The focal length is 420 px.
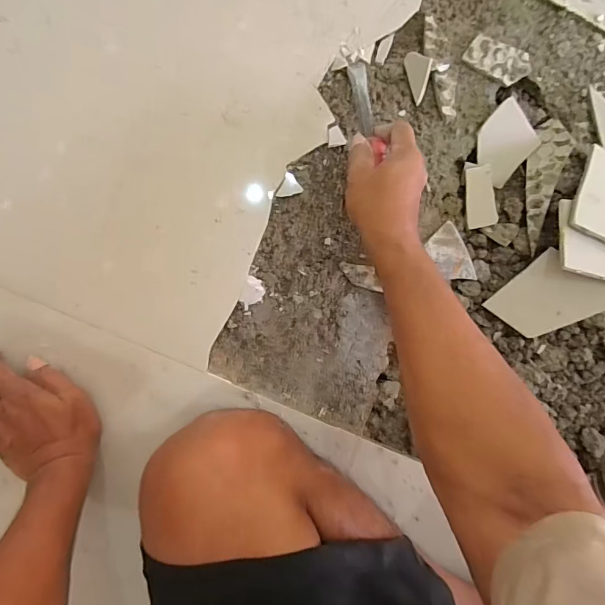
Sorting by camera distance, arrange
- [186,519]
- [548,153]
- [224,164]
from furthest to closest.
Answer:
[548,153], [224,164], [186,519]

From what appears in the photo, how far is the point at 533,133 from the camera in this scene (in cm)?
52.5

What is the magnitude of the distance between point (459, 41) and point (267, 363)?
464mm

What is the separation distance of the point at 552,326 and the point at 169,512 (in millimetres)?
472

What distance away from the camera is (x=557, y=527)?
25.3 centimetres

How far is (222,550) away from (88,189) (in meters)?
0.40

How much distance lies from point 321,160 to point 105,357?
343mm

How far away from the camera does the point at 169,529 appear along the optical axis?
1.103 feet

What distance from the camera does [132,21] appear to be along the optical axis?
0.48 metres

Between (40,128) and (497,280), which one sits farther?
(497,280)

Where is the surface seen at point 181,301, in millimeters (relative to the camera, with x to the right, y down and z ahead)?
(-139, -1, 479)

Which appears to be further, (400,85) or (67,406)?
(400,85)

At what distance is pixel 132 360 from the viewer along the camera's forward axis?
0.48m

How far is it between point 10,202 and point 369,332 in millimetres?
428

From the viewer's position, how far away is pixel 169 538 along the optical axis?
338 millimetres

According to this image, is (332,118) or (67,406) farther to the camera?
(332,118)

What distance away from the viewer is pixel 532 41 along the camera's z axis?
0.54m

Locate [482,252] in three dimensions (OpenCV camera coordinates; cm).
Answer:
(23.3, -6.5, 54.2)

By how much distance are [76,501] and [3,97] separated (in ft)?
1.42

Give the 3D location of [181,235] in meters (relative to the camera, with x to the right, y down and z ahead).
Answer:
(-0.139, -0.077, 0.480)

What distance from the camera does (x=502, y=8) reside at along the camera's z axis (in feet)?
1.74

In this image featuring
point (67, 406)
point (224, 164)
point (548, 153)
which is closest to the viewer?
point (67, 406)

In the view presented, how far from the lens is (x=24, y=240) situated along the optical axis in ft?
1.51
